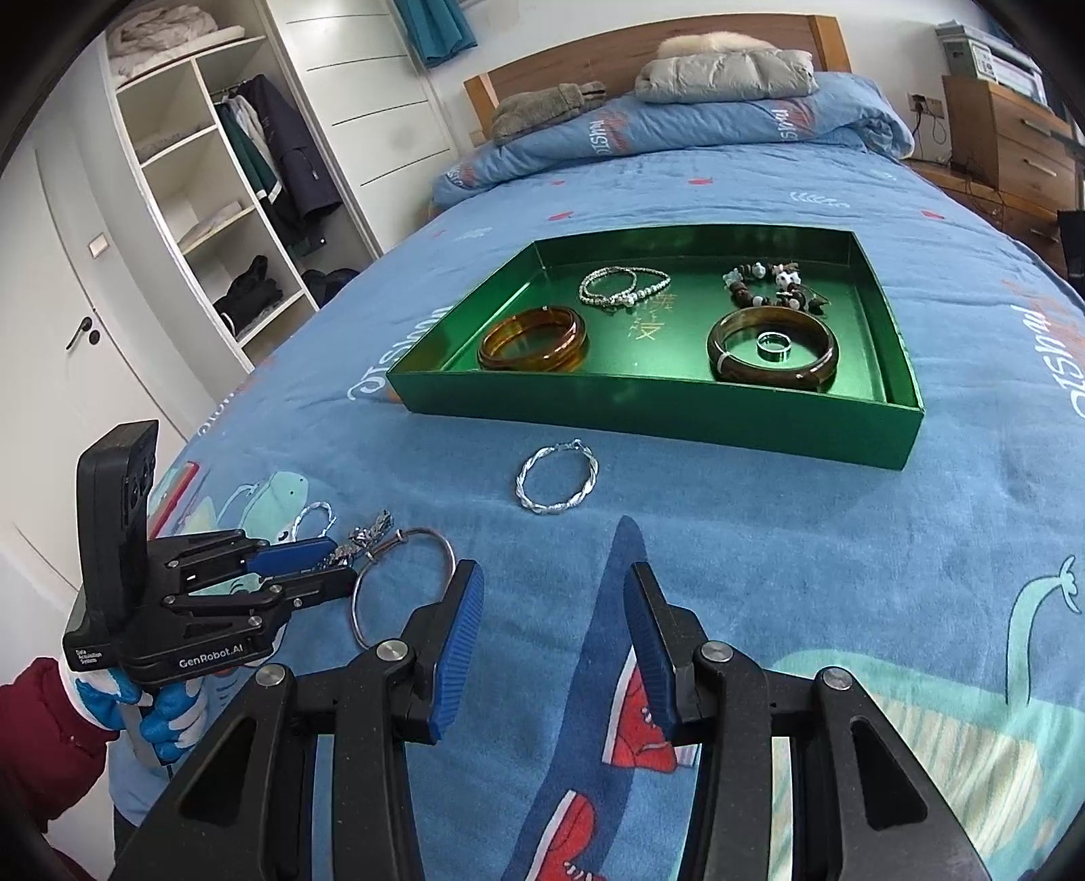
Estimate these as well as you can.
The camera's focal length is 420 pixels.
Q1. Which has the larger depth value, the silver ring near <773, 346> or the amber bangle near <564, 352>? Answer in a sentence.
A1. Given the silver ring near <773, 346> and the amber bangle near <564, 352>, the farther one from the lens is the amber bangle.

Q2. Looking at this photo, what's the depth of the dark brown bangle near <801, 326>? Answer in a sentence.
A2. Seen from the camera, the dark brown bangle near <801, 326> lies at a depth of 0.204 m.

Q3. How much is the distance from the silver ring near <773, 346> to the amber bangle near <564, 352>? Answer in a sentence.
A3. A string stretched from the silver ring near <773, 346> to the amber bangle near <564, 352> would measure 0.125 m.

